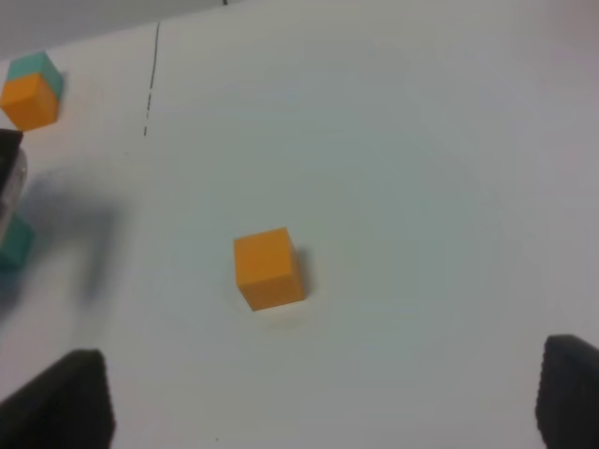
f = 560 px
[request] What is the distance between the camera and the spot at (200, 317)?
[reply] 41.5 cm
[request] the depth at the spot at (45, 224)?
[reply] 51.1 cm
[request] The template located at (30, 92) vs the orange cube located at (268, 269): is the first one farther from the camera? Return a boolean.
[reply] True
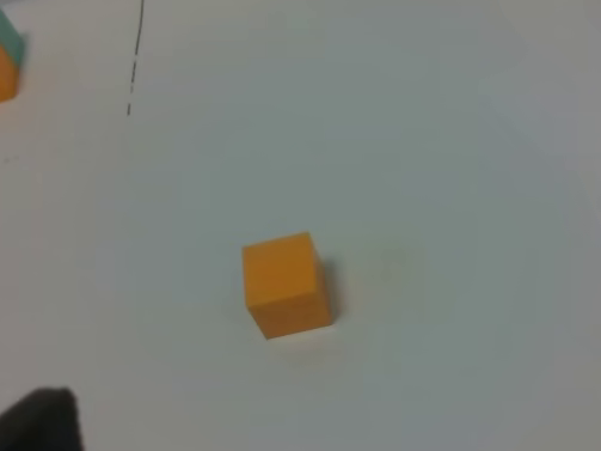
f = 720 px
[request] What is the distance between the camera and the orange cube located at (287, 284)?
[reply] 38.2 cm
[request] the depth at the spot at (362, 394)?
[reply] 37.5 cm
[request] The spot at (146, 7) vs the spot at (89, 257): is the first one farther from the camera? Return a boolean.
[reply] True
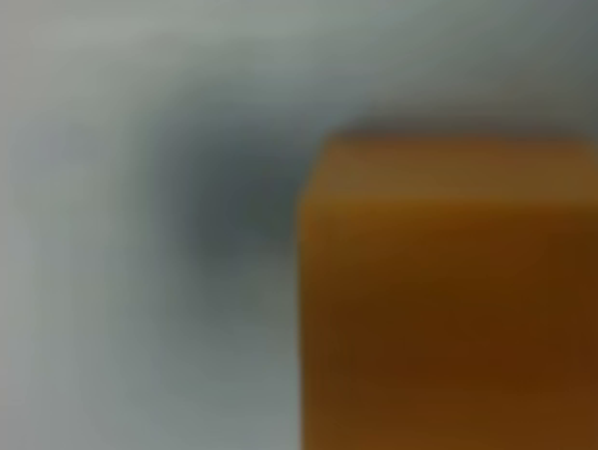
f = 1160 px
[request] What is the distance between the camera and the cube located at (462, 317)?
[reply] 13.6 cm
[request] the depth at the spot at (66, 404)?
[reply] 18.3 cm
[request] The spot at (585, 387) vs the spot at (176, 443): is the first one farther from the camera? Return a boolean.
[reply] False
